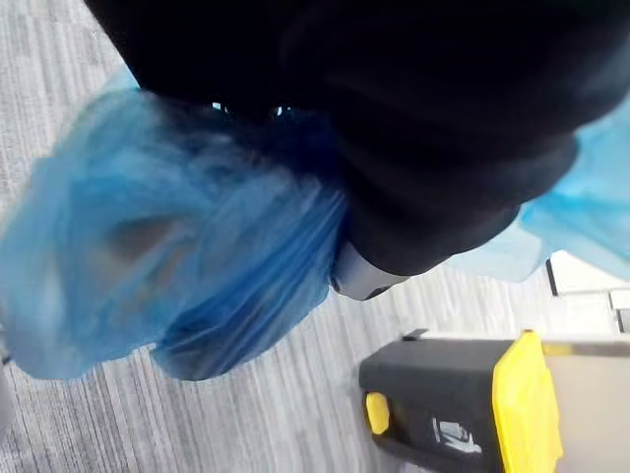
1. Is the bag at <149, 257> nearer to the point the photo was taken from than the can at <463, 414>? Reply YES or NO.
YES.
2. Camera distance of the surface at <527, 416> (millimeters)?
Looking through the camera, the surface at <527, 416> is about 667mm away.
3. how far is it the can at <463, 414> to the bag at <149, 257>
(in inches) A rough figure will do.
Between the can at <463, 414> and the bag at <149, 257>, the distance is 33in.
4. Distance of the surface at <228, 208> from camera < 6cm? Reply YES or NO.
NO.
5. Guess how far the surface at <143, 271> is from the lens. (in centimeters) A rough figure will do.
The camera is separated from the surface at <143, 271> by 8cm.
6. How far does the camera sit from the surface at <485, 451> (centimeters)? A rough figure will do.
The z-distance from the camera to the surface at <485, 451> is 68cm.
